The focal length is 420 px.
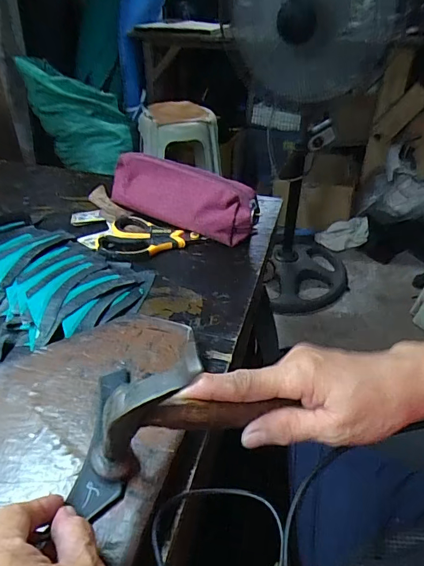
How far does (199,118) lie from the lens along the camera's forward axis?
4.901 ft

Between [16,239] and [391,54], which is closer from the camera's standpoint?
[16,239]

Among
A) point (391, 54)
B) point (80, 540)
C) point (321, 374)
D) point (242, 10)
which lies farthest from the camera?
point (242, 10)

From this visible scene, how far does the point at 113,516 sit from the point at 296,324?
1.253 meters

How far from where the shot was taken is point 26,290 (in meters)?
0.438

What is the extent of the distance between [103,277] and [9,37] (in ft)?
6.304

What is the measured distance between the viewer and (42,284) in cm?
44.5

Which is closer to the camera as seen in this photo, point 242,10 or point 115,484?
point 115,484

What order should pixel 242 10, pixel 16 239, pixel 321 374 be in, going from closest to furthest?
pixel 321 374 < pixel 16 239 < pixel 242 10

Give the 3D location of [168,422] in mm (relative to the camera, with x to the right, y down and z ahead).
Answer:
(-27, 87, 264)

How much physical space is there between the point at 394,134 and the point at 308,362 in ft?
5.602

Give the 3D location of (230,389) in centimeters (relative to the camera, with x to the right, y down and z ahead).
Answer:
(1.2, 6.8, 27.1)

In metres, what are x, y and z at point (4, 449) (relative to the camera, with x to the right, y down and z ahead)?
(-0.148, 0.119, 0.302)

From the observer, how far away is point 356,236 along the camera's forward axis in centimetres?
179.1

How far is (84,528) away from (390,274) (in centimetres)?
166.2

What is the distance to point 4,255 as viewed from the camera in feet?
1.613

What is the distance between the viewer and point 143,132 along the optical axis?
1564 millimetres

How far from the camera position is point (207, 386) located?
27.2 cm

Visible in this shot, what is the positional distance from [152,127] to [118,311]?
1.222 m

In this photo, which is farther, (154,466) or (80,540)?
(154,466)

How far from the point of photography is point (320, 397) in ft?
0.883

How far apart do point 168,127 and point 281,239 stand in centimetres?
65.2

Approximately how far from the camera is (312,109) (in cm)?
133.7
